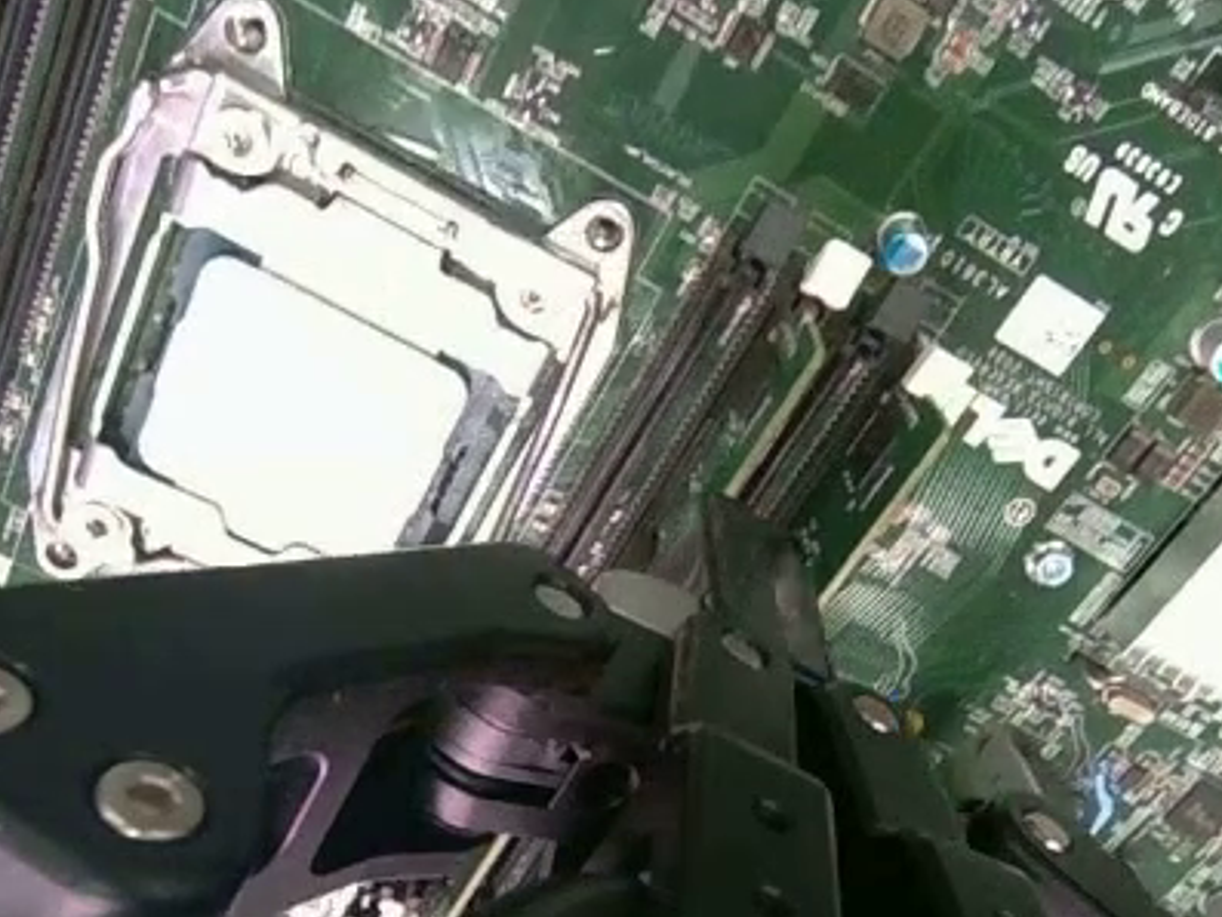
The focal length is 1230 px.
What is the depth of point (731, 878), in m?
0.087
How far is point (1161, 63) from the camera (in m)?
0.168
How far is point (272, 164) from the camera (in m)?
0.172
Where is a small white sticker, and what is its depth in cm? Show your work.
Position in the image: (1054, 324)
Endpoints: (1016, 302), (1083, 347)
Span in pixels = √((1083 − 1016)² + (347 − 302)²) = 81 px
Real span ≈ 1.3 cm
Depth = focal length × real span / span in pixels = 1230 × 1.3 / 81 = 19.7 cm
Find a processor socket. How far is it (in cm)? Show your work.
Position in the image: (321, 361)
Endpoints: (86, 247), (531, 499)
Span in pixels = √((531 − 86)² + (499 − 247)²) = 511 px
Real span ≈ 7.6 cm
Depth = focal length × real span / span in pixels = 1230 × 7.6 / 511 = 18.3 cm
